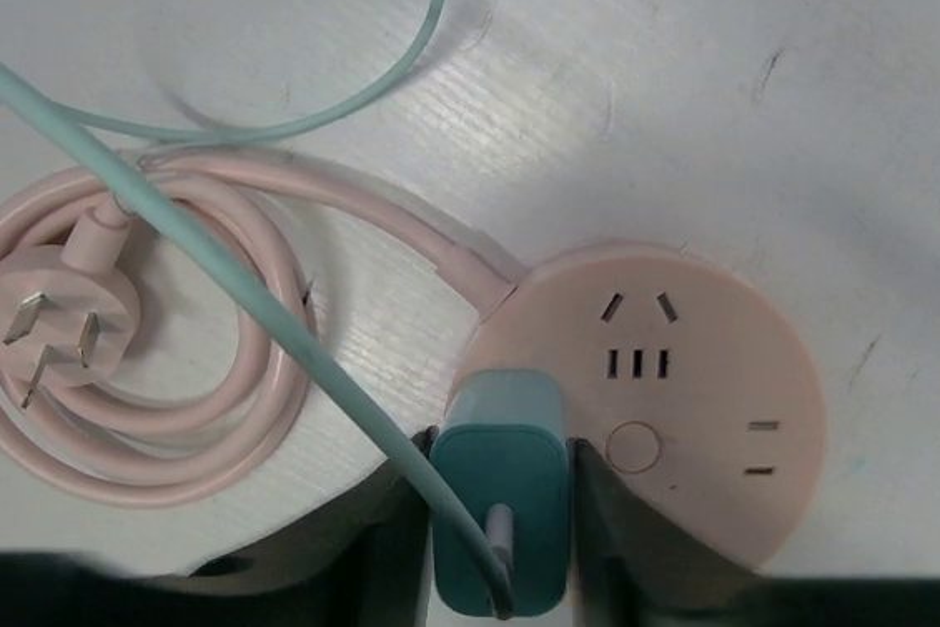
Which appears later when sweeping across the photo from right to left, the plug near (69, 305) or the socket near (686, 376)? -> The plug
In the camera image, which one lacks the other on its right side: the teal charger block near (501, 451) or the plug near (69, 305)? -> The teal charger block
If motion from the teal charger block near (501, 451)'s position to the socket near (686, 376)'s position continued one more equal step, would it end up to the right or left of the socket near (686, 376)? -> Right
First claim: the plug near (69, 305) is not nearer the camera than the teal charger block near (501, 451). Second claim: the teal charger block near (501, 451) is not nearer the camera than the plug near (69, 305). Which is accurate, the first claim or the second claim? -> The first claim
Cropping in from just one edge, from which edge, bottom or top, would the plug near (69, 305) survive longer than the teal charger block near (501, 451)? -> Bottom
